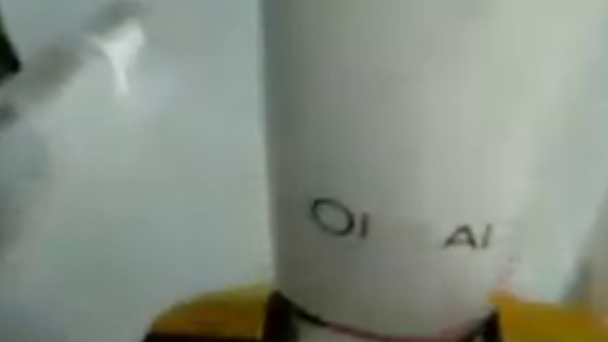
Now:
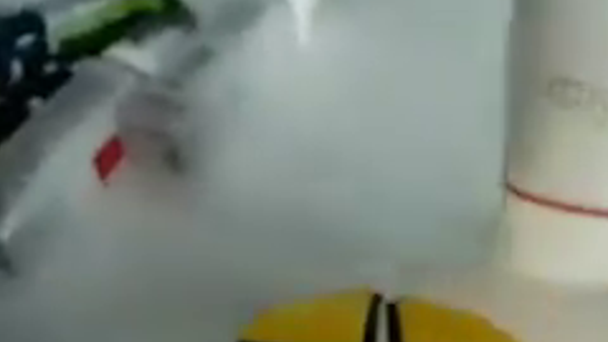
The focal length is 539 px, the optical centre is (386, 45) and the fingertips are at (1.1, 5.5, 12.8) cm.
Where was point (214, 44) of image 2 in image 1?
[18, 102]
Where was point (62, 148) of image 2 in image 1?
out of view
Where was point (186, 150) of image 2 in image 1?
out of view
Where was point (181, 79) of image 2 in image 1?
out of view
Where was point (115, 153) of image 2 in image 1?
out of view
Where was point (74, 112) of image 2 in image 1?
out of view
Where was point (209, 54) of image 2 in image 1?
[9, 115]
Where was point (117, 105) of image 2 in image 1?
out of view
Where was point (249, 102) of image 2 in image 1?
[55, 173]
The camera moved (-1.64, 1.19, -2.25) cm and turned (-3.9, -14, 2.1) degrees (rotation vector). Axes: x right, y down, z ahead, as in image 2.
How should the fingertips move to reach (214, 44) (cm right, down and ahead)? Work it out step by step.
Same point in image 1: (18, 102)
Lens distortion: too large to triangulate
Depth by eye ~ 18.8 cm
Right of the camera ~ -6.3 cm
Down from the camera ~ -0.1 cm
Offset = (right, down, depth) - fingertips = (-6.3, -0.1, 18.8) - (1.1, 5.5, 12.8) = (-7.4, -5.6, 6.0) cm
Would closing now pinch that exact spot? no
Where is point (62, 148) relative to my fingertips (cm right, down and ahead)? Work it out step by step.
Same point in image 1: out of view, so can't triangulate
Depth by eye ~ 14.3 cm
Right of the camera ~ -10.1 cm
Down from the camera ~ 3.2 cm
Offset = (right, down, depth) - fingertips = (-10.1, 3.2, 14.3) - (1.1, 5.5, 12.8) = (-11.2, -2.3, 1.5) cm
Would closing now pinch that exact spot? no
